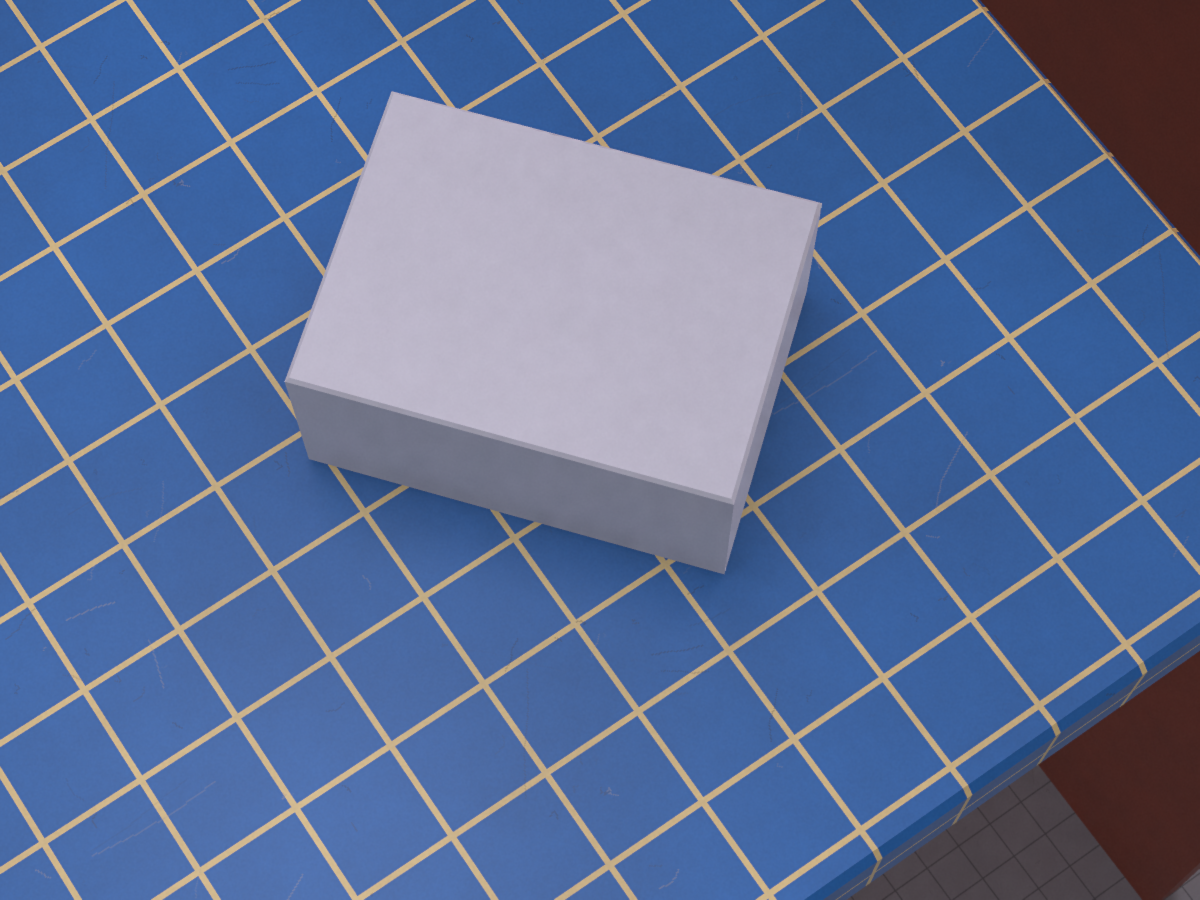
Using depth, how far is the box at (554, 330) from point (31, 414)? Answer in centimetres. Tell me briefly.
They're about 12.5 cm apart.

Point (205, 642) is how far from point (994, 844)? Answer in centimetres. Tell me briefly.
Looks like 98.7 cm.

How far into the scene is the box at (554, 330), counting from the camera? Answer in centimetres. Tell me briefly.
Roughly 50.5 cm from the viewpoint.

